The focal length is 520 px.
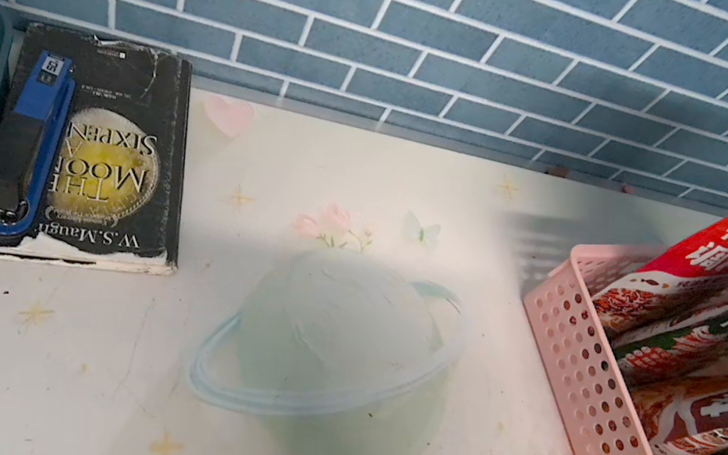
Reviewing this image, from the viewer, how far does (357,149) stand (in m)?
0.57

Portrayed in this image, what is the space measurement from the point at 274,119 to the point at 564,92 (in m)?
0.32

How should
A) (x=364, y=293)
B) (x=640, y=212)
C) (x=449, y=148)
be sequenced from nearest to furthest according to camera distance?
1. (x=364, y=293)
2. (x=449, y=148)
3. (x=640, y=212)

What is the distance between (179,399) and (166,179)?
0.17m

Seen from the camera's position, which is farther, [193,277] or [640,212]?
[640,212]

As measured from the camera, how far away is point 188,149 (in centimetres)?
48.2

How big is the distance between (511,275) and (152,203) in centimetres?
37.6

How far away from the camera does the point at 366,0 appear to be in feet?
1.64

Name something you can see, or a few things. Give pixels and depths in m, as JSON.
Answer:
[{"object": "stapler", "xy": [27, 136], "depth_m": 0.349}, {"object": "book", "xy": [124, 121], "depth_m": 0.444}]

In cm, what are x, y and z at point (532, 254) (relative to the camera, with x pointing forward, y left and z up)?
(61.4, -18.3, -2.9)

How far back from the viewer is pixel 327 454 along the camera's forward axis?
0.41 metres

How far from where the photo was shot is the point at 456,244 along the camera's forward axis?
22.45 inches

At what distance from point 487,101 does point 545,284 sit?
0.661ft

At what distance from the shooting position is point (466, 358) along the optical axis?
19.98 inches

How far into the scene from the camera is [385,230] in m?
0.54

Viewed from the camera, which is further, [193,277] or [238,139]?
[238,139]

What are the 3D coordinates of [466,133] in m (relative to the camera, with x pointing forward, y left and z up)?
(0.656, -0.120, 0.105)

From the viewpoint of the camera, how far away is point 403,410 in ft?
1.49
